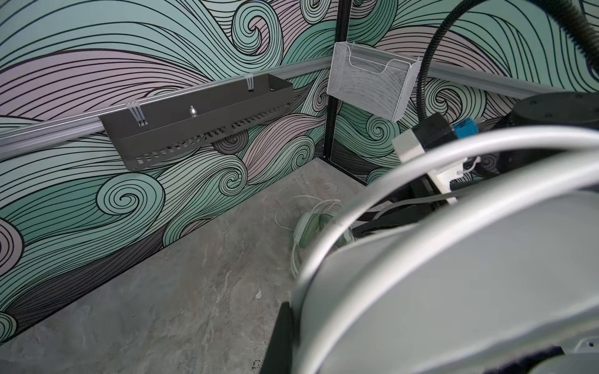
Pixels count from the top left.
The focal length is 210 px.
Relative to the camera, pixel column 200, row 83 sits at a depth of 534 millimeters.
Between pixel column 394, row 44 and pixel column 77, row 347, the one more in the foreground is pixel column 77, row 347.
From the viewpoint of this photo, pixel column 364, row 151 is 888 millimeters away.
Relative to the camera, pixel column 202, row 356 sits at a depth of 468 millimeters.
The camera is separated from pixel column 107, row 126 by 417 millimeters.
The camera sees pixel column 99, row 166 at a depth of 479 millimeters.
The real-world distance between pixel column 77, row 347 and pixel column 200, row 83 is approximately 648 millimeters.
